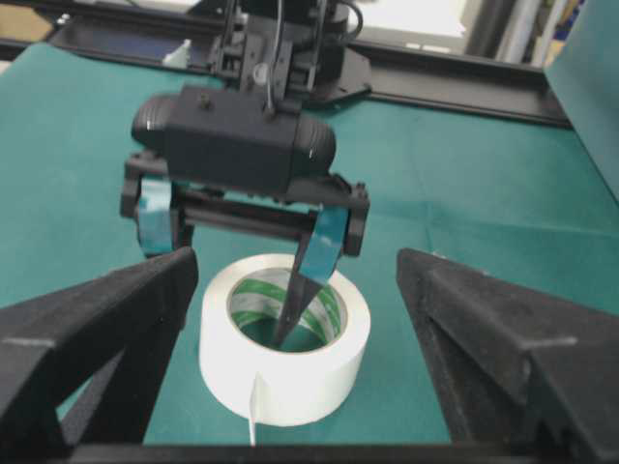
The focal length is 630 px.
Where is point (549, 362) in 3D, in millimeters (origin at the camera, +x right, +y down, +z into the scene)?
(31, 15, 79)

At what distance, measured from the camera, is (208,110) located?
289 mm

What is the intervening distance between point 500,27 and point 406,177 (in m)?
1.816

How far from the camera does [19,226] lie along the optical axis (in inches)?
20.29

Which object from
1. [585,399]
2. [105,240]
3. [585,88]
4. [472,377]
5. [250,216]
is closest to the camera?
[585,399]

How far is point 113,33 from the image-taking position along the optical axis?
86.9cm

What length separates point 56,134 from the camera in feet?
2.092

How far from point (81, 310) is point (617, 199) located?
0.662 m

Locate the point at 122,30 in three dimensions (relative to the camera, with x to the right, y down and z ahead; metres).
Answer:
(-0.257, -0.296, 0.882)

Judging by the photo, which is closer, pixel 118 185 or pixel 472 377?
pixel 472 377

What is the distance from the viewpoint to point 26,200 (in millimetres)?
545

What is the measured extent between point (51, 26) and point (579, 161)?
743 mm

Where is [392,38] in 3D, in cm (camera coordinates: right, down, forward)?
(15.7, -36.8, 113.8)

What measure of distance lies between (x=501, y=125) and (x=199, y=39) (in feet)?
1.408

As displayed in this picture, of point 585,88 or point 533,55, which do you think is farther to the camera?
point 533,55

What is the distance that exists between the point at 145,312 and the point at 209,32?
851 millimetres

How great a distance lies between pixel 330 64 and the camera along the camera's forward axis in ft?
2.501

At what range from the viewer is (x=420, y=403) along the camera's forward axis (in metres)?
0.415

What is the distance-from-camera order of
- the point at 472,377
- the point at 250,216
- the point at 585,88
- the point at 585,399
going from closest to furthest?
1. the point at 585,399
2. the point at 472,377
3. the point at 250,216
4. the point at 585,88

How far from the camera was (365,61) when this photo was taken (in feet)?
2.724

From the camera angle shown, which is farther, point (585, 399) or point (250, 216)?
point (250, 216)

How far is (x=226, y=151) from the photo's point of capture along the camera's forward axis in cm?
28.7

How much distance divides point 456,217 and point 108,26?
0.587 meters
